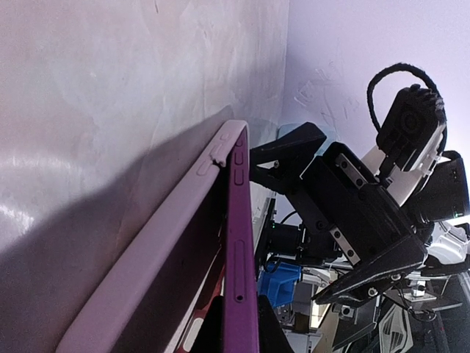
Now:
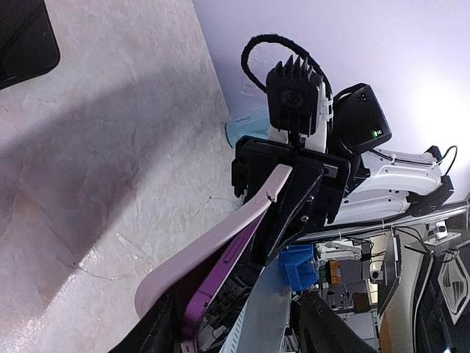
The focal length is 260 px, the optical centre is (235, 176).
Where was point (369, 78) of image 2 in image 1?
hidden
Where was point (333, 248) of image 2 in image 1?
[305, 270]
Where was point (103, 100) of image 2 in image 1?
[241, 67]
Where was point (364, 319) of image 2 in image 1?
[300, 340]
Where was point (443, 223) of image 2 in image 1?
[423, 283]
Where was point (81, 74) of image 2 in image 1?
[236, 17]
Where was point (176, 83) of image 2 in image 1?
[272, 72]
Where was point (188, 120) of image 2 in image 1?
[269, 117]
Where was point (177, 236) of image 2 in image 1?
hidden
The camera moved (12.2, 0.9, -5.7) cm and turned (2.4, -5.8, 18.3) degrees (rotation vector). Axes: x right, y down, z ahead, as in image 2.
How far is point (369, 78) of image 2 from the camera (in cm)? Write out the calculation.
In image 1: hidden, so can't triangulate
Depth ≈ 54.6 cm
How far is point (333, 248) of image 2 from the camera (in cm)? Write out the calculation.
In image 1: (305, 270)
Lens distortion: too large to triangulate
Depth ≈ 129.3 cm
